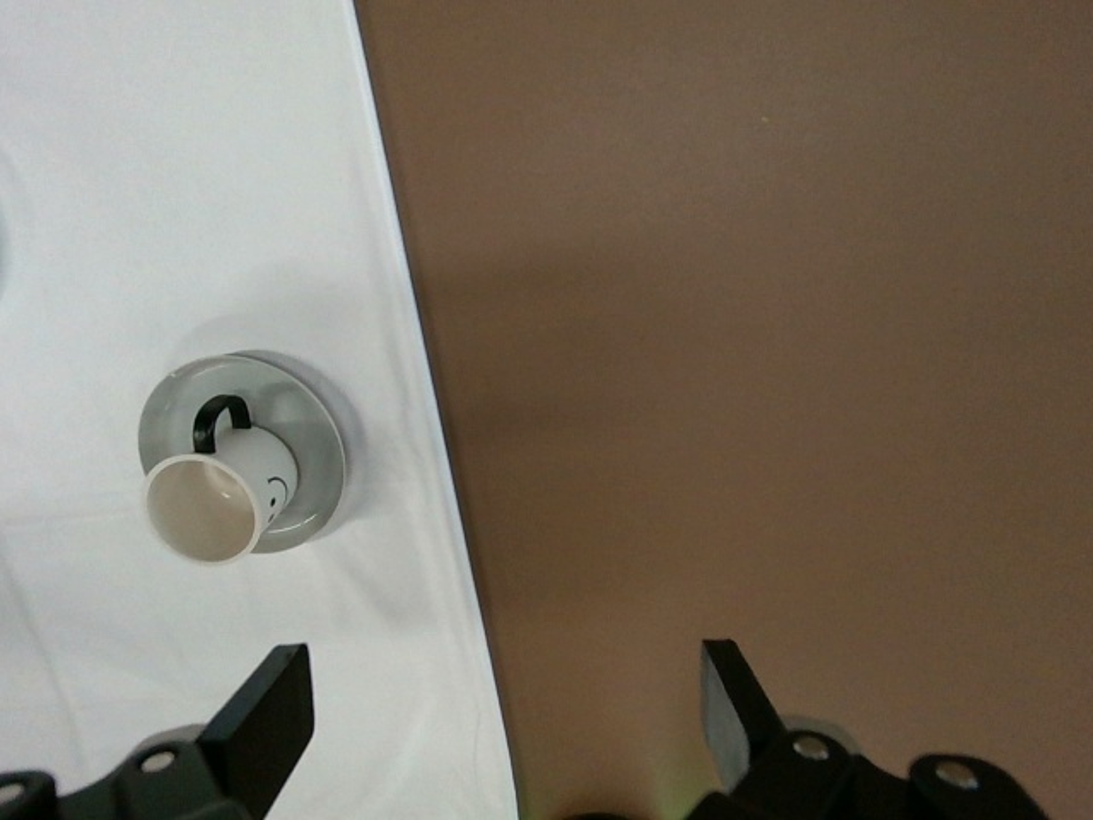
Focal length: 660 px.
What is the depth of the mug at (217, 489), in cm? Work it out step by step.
Real size ≈ 11.6 cm
Edge pixels: (171, 547), (265, 430)
Size in the image = √((265 − 171)² + (547 − 430)²) = 150 px
Distance = focal length × real size / size in the image = 660 × 11.6 / 150 = 51.0 cm
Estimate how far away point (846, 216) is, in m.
0.493
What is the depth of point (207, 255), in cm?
53.7
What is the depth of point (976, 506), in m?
0.555
